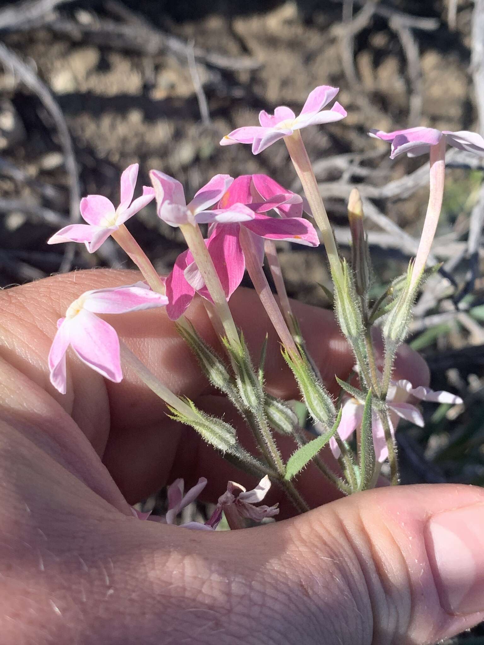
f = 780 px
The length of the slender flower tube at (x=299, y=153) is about 2.7cm.
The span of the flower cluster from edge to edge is 5.8cm.
